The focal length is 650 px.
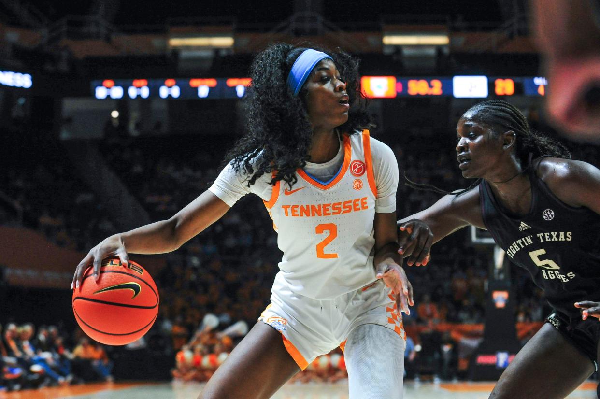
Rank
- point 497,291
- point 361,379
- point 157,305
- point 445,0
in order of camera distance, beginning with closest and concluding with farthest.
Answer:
point 361,379
point 157,305
point 497,291
point 445,0

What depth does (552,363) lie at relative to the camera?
3100 millimetres

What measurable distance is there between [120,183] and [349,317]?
15791 millimetres

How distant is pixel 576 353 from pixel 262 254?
41.5 feet

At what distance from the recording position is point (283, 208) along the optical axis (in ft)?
10.1

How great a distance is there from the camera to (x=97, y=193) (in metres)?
17.9

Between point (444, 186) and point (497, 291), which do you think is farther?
point (444, 186)

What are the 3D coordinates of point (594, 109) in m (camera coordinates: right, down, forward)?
(0.36, -0.11, 0.79)

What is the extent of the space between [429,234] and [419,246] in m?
0.08

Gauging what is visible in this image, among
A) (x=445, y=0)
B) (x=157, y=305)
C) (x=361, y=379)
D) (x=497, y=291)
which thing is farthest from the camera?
(x=445, y=0)

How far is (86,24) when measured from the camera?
1778cm

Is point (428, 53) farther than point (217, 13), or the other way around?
point (217, 13)

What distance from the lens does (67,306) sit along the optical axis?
14.6m

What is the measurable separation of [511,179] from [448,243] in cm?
1366

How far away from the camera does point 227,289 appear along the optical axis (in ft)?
48.6

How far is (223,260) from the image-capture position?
15.8 metres

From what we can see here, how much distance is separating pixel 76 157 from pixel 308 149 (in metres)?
16.2

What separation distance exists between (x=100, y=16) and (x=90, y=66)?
3.21m

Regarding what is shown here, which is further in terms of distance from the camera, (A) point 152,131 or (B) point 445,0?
(B) point 445,0

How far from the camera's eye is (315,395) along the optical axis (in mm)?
8422

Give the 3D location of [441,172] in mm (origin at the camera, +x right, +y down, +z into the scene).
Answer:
(3729, -718, 17062)

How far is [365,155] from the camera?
310 cm

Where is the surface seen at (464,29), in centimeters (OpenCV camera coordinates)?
(421, -433, 1655)
